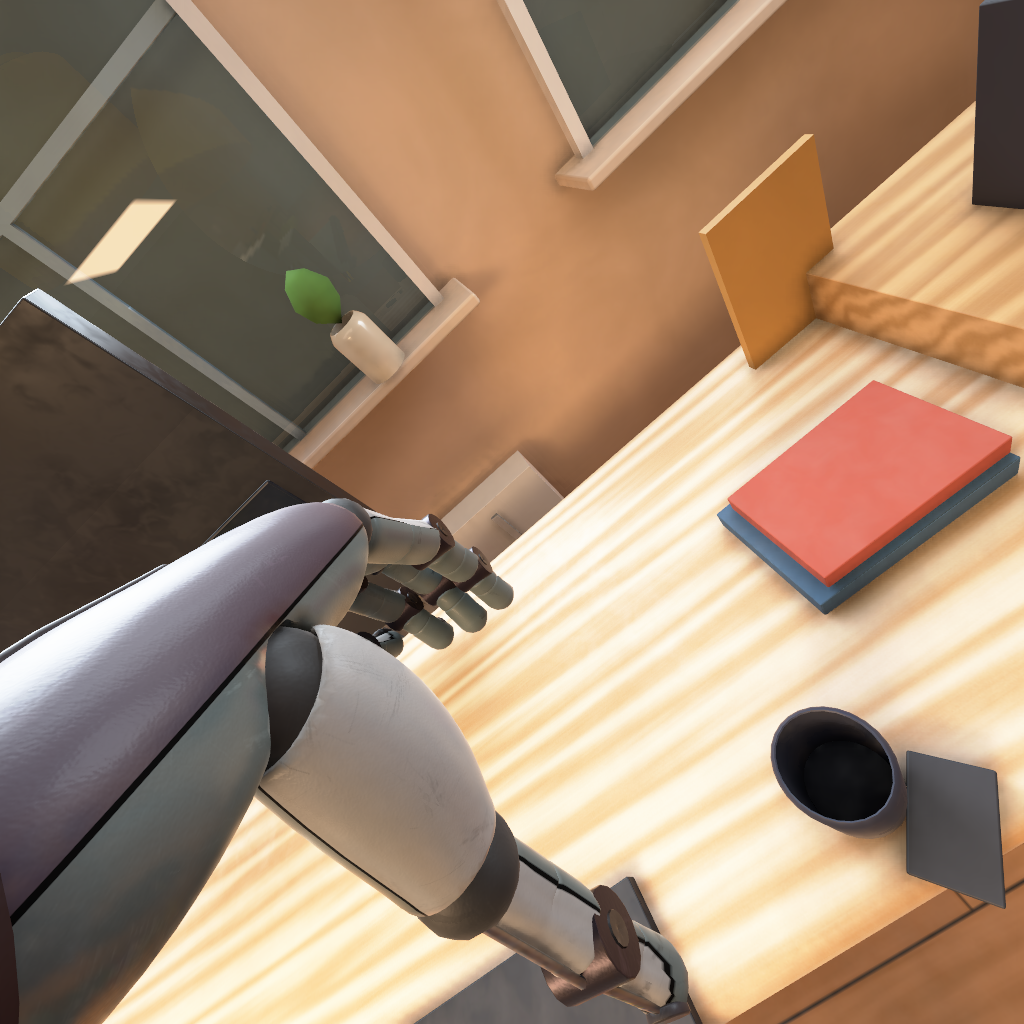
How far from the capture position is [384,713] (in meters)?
0.079

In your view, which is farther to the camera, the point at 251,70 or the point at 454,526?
the point at 454,526

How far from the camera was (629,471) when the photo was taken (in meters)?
0.859

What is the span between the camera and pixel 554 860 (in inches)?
23.87

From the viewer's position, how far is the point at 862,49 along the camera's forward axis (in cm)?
127.0

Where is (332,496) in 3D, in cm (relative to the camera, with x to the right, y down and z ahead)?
(-25.6, -2.2, 69.5)

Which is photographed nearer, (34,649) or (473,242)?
(34,649)

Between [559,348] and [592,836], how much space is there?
123.9 centimetres

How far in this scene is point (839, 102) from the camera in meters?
1.329

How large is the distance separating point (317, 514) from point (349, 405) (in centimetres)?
116.0

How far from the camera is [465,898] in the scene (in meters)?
0.087

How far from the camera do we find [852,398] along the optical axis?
0.621m

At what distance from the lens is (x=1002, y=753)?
1.422 ft

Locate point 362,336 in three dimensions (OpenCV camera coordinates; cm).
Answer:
(-32.3, -37.9, 105.2)

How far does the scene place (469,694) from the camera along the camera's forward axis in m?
0.816

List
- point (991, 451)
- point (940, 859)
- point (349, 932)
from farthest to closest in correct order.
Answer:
1. point (349, 932)
2. point (991, 451)
3. point (940, 859)

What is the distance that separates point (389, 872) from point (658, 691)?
2.035 ft

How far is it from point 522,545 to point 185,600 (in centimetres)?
85.5

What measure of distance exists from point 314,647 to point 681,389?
180.8 centimetres

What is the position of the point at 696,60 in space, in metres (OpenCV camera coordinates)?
(0.385, -0.943, 1.017)

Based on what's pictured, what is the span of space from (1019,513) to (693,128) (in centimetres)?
121.8

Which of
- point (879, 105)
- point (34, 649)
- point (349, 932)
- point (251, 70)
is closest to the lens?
point (34, 649)
